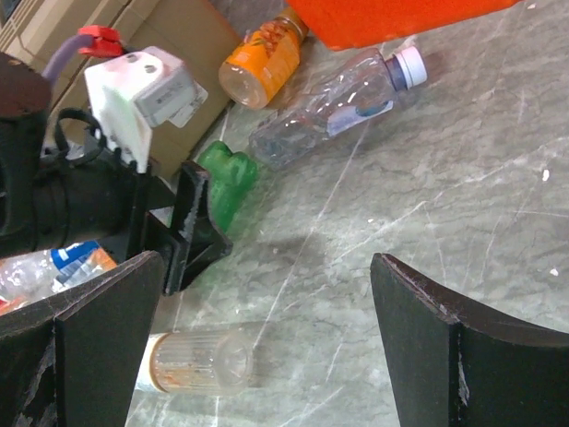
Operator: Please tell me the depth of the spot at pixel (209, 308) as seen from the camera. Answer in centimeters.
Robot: Roughly 40.8 cm
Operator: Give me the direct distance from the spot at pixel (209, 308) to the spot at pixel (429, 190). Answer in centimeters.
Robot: Roughly 24.1 cm
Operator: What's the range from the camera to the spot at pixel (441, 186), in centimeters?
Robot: Roughly 31.4 cm
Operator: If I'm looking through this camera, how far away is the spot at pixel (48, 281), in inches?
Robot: Roughly 20.6 in
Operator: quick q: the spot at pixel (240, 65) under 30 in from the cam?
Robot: Yes
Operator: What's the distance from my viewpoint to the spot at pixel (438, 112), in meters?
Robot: Roughly 0.339 m
